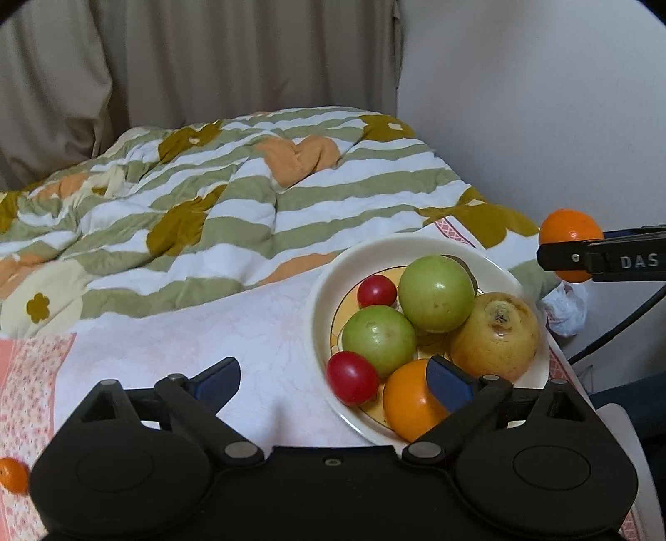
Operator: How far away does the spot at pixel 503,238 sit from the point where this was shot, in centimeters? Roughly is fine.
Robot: It's roughly 46 centimeters from the lens.
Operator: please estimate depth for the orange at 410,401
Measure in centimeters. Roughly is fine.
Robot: Estimated at 17 centimeters.
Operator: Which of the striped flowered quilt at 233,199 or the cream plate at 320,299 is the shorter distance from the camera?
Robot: Pretty sure it's the cream plate.
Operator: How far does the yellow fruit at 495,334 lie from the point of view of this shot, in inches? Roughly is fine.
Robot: About 7 inches.
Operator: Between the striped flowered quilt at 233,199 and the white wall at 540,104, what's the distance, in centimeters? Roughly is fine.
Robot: Straight line: 76 centimeters.
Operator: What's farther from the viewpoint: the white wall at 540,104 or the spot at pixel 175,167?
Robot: Probably the spot at pixel 175,167.
